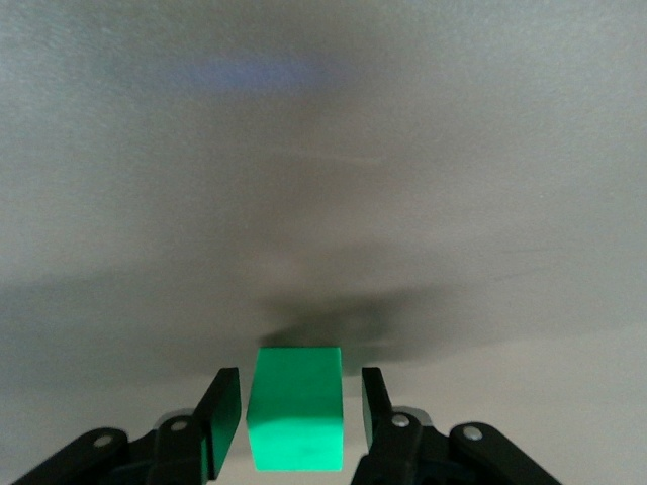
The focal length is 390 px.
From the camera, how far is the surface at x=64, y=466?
3.8 inches
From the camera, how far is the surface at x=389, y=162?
5.1 inches
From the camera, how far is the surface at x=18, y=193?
5.3 inches
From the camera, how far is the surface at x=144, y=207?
5.4 inches
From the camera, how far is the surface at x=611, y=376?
7.2 inches
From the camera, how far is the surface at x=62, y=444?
8.4 inches
